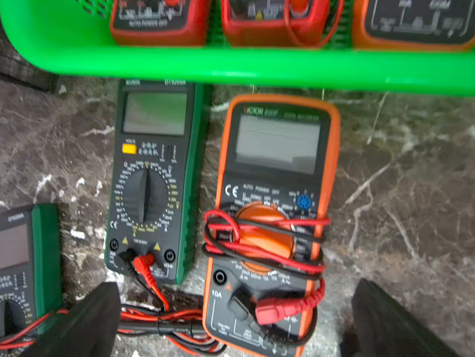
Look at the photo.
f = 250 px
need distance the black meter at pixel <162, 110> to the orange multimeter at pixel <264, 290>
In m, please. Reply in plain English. The actual distance between the black meter at pixel <162, 110> and the orange multimeter at pixel <264, 290> is close to 0.155 metres.
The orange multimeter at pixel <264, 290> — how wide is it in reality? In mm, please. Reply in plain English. A gripper closing on the orange multimeter at pixel <264, 290> needs an opening of about 79 millimetres.
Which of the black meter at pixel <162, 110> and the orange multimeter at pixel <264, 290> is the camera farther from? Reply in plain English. Between the black meter at pixel <162, 110> and the orange multimeter at pixel <264, 290>, the one lying at greater depth is the black meter.
